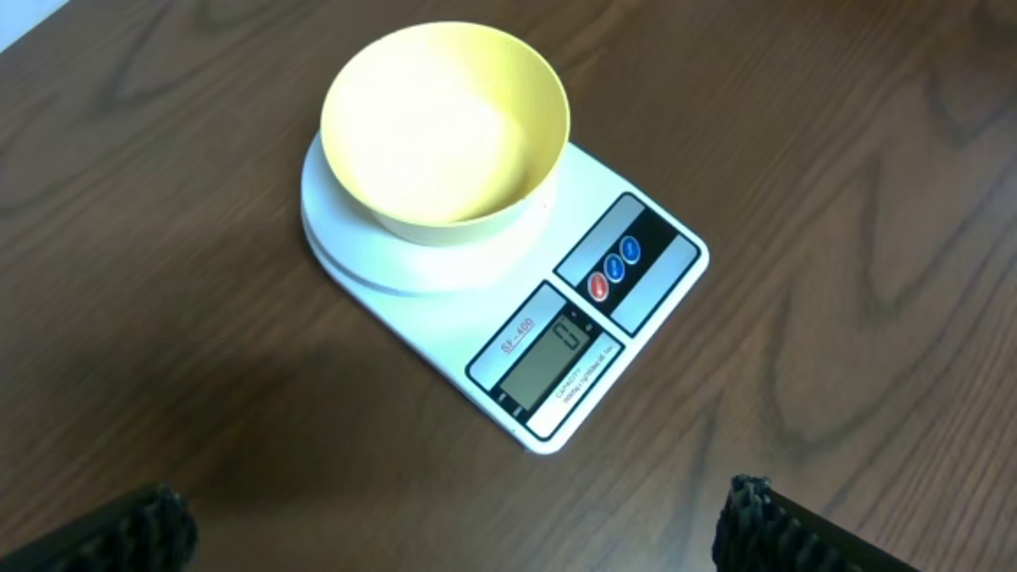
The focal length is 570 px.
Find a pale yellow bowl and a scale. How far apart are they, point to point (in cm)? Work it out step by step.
Pale yellow bowl: pixel (444, 115), depth ≈ 31.4 cm
Scale: pixel (530, 308), depth ≈ 30.1 cm
Difference across the image ≈ 11.6 cm
Depth difference = 31.4 − 30.1 = 1.3 cm
Total distance = √(difference across the image² + depth difference²) = √(11.6² + 1.3²) = 11.7 cm
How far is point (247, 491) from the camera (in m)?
0.294
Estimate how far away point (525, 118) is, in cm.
30.5
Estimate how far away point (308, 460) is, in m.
0.299
